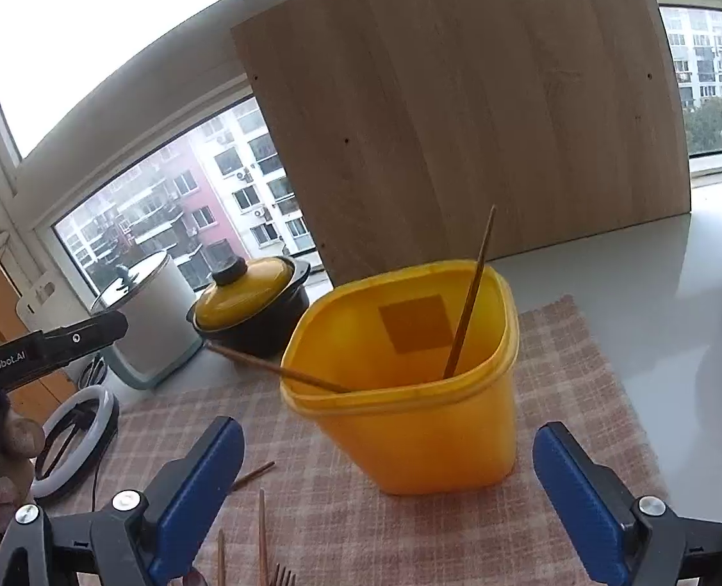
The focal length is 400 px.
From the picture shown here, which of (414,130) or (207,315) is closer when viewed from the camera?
(414,130)

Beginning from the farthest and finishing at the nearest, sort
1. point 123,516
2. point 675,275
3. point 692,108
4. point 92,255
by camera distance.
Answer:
1. point 92,255
2. point 692,108
3. point 675,275
4. point 123,516

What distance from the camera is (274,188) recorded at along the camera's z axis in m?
0.63

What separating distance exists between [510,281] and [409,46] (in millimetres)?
311

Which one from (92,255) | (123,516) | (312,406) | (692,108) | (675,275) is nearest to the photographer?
(123,516)

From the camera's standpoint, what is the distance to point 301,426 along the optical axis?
38.9cm

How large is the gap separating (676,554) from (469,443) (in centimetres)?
18.0

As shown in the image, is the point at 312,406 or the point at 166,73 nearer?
the point at 312,406

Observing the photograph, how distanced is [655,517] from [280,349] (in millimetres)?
489

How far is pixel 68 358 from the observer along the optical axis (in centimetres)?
18.4

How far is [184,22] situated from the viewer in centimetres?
42.3

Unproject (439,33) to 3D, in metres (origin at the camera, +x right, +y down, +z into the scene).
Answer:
(0.086, -0.305, 0.382)

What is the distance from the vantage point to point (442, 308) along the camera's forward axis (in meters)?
0.29

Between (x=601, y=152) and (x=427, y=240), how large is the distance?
26.4cm

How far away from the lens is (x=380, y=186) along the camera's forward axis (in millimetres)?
482

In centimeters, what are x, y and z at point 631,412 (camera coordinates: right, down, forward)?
(21.7, 9.5, 25.1)

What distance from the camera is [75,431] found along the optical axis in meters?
0.53

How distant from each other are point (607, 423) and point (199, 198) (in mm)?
680

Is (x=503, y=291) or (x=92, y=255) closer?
(x=503, y=291)

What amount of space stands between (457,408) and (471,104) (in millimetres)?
373

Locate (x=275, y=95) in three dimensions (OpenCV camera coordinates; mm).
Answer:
(-109, -247, 442)

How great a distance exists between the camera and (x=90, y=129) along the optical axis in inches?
19.83

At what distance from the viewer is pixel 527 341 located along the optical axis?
1.208 feet
